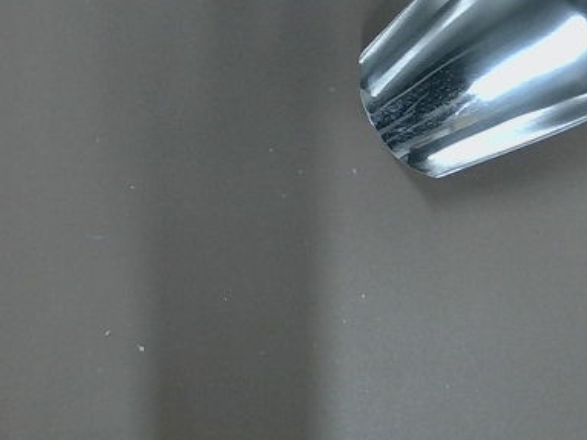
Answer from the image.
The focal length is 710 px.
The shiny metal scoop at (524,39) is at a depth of 0.309 meters.
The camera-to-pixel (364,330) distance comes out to 0.358 meters.
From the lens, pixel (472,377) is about 0.351 meters away.
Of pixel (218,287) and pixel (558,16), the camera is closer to pixel (558,16).
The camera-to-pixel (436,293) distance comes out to 0.350 meters.
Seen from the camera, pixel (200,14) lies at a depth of 0.358 meters.
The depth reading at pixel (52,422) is 0.390 meters.
